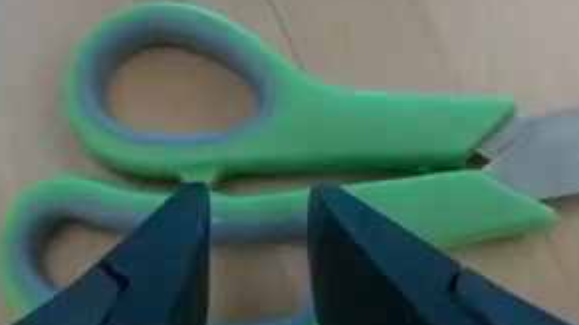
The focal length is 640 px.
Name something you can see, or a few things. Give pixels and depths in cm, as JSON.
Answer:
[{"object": "green-handled scissors", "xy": [296, 141], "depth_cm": 12.7}]

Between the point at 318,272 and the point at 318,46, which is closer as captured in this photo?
the point at 318,272

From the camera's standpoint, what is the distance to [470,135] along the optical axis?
12.4 cm

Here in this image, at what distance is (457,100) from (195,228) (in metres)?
0.064

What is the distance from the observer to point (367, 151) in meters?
0.125

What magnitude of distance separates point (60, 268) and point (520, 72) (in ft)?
0.336

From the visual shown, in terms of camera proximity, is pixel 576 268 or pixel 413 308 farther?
pixel 576 268

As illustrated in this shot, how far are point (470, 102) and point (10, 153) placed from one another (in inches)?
3.84

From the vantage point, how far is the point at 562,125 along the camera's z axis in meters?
0.130

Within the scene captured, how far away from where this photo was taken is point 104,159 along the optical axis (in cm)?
13.2

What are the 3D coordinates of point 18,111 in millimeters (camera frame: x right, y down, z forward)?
(-62, -11, 141)

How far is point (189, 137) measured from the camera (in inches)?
5.15

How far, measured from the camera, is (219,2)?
146 millimetres

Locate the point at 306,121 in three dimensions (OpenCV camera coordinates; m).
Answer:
(0.003, -0.008, 0.128)

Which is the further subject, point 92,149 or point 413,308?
point 92,149

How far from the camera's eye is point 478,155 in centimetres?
12.6

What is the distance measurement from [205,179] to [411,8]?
0.059 metres

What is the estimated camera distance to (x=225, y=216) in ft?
0.414
